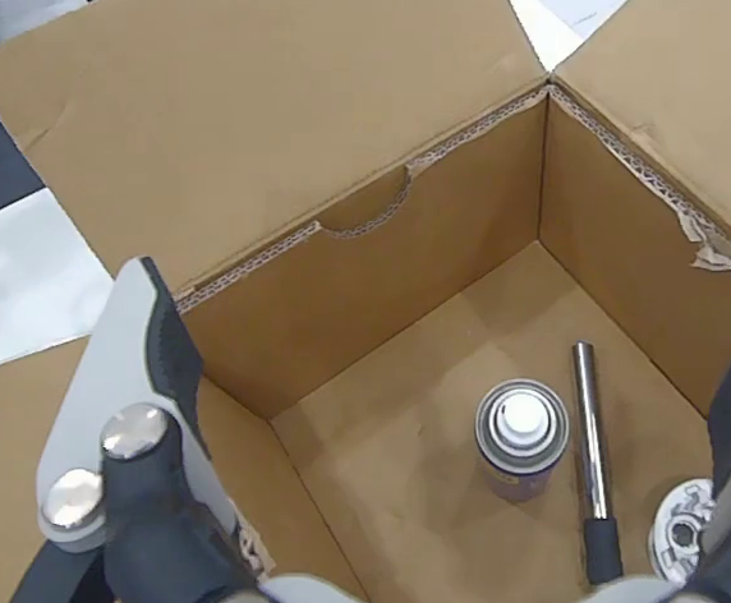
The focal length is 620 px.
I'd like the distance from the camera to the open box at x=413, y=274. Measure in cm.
about 36.8 centimeters
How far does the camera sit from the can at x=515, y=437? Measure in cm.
about 29.8 centimeters
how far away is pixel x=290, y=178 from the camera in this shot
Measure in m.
about 0.290 meters
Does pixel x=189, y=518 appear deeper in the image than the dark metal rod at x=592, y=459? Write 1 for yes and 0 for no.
0
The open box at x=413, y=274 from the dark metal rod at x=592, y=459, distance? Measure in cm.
about 14.5 centimeters
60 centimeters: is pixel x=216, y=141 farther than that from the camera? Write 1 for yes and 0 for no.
0
